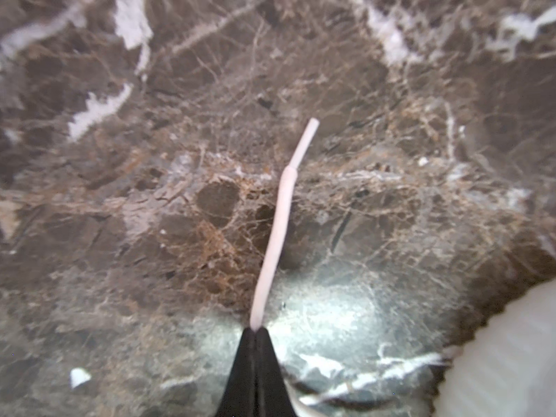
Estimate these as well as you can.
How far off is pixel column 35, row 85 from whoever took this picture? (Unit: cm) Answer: It's roughly 7.3 centimetres from the lens.
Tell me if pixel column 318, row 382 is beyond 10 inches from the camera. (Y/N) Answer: N
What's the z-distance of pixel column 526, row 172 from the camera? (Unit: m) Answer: 0.098 metres.
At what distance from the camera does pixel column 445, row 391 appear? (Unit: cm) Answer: Maybe 11.1 centimetres.
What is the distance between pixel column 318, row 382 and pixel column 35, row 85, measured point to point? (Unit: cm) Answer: ~16.0 centimetres
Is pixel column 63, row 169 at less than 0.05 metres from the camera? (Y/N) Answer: N
